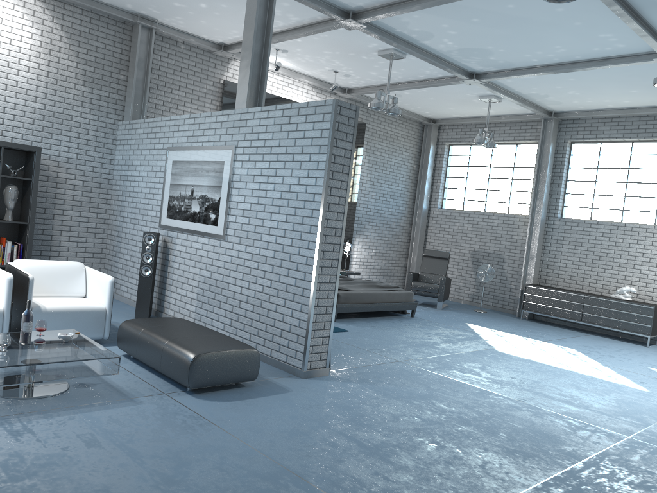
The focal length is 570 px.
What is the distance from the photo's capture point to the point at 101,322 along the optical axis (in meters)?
5.39

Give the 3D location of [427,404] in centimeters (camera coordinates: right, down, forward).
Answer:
(83, 132, 477)

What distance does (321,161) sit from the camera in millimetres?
5080

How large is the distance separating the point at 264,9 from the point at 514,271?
7.64 m

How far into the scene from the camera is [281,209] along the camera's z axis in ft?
17.9

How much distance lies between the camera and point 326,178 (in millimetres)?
5020

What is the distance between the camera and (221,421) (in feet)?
12.6

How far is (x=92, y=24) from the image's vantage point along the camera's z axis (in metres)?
7.82

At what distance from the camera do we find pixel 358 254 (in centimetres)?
1204

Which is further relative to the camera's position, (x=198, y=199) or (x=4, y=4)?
(x=4, y=4)

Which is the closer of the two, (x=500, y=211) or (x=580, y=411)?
(x=580, y=411)

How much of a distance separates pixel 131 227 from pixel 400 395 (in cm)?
461

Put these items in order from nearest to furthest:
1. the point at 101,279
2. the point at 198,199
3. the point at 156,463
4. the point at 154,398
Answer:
the point at 156,463
the point at 154,398
the point at 101,279
the point at 198,199

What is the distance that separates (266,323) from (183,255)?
174cm

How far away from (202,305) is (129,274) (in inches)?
73.5

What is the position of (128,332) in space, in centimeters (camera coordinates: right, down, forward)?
(-175, 75, 498)

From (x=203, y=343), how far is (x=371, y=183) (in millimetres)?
8063

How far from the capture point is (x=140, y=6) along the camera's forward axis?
302 inches

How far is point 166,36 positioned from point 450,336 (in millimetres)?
6113

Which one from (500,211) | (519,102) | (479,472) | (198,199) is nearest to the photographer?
(479,472)

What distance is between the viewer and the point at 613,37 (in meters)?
6.80

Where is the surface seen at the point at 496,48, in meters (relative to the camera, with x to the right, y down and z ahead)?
(2.26, -2.67, 7.66)

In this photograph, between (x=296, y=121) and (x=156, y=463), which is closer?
(x=156, y=463)
